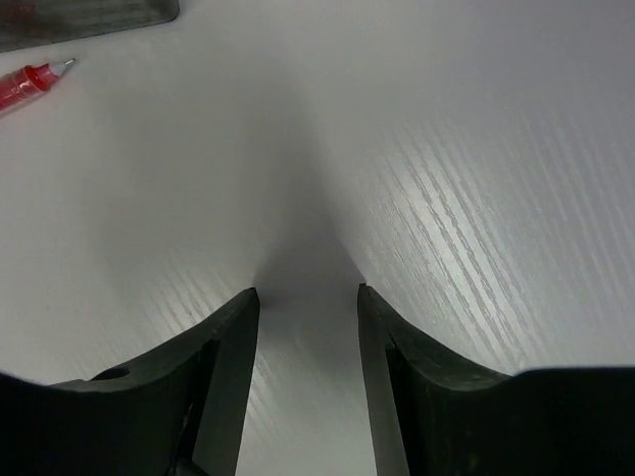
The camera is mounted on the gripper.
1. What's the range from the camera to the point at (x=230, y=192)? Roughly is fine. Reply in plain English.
It's roughly 15 centimetres from the lens.
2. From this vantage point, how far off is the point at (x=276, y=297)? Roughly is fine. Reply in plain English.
Somewhere near 15 centimetres.
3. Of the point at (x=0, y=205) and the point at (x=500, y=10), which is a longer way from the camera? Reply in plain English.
The point at (x=0, y=205) is farther.
